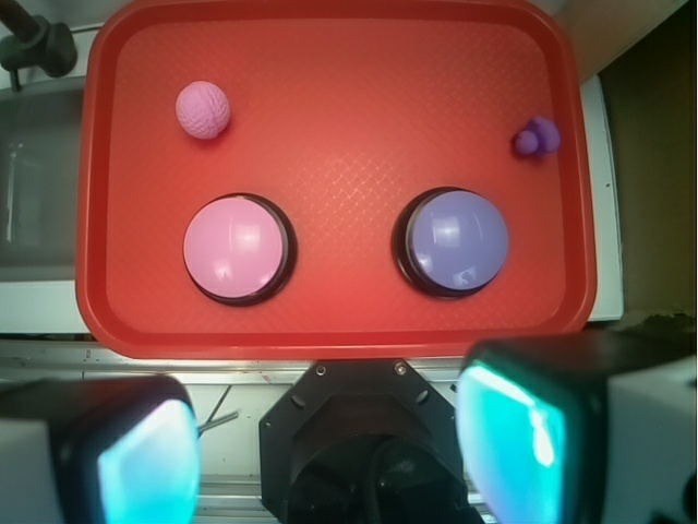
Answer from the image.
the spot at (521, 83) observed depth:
30.3cm
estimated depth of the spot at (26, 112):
30.4cm
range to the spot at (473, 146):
29.7cm
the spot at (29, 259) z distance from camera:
29.9cm
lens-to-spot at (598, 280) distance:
30.0cm
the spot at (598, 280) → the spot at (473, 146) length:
15.9cm
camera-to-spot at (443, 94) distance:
30.0cm
